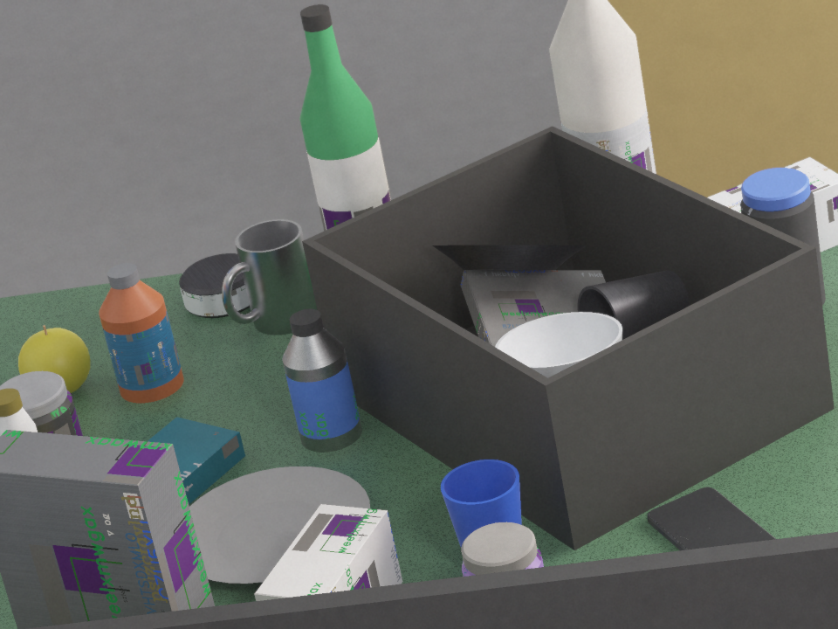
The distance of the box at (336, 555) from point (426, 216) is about 0.48 meters.
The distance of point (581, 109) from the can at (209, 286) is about 0.44 meters.
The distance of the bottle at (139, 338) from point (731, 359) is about 0.62 meters.
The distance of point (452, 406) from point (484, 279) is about 0.21 meters.
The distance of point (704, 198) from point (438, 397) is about 0.31 meters.
